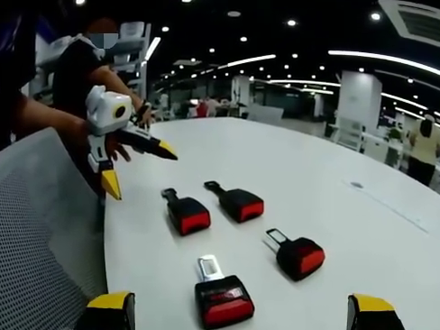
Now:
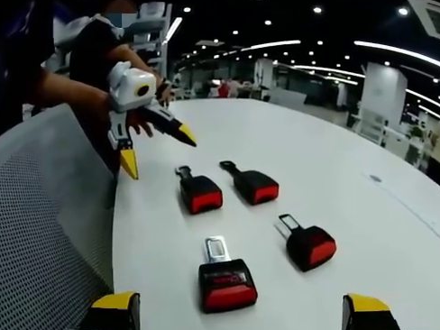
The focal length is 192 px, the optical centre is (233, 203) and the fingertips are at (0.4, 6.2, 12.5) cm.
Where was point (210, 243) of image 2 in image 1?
[203, 263]
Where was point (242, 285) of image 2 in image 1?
[238, 299]
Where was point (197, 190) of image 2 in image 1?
[184, 212]
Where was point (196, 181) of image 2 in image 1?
[183, 203]
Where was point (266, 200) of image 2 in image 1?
[252, 217]
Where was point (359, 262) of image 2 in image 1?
[348, 267]
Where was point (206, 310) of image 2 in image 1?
[206, 327]
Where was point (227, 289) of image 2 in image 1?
[224, 304]
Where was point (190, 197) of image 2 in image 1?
[179, 219]
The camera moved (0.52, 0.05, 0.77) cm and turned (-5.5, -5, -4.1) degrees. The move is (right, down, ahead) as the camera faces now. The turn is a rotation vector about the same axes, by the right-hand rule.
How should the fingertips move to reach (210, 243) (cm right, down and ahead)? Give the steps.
In image 1: (203, 263)
Lens distortion: small
Without the rotation = (203, 263) rotated by (5.5, 5, 4.1) degrees = (217, 241)
Shift in x = 217 − 210 = 7 px, too small to triangulate
Estimated depth ≈ 22.1 cm
Right of the camera = (x − centre x) × depth / focal length = (210 − 233) × 22.1 / 192 = -2.6 cm
Down from the camera = (y − centre y) × depth / focal length = (243 − 203) × 22.1 / 192 = 4.6 cm
From the fingertips = (right, down, depth) − fingertips = (-2.6, 4.6, 22.1) − (0.4, 6.2, 12.5) = (-3.0, -1.6, 9.6) cm
Would closing now pinch that exact spot? no
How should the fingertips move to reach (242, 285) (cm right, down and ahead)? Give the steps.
In image 1: (238, 299)
Lens distortion: too large to triangulate
Estimated depth ≈ 16.0 cm
Right of the camera ≈ 0.7 cm
Down from the camera ≈ 7.3 cm
From the fingertips = (right, down, depth) − fingertips = (0.7, 7.3, 16.0) − (0.4, 6.2, 12.5) = (0.3, 1.1, 3.5) cm
Would closing now pinch that exact spot? no
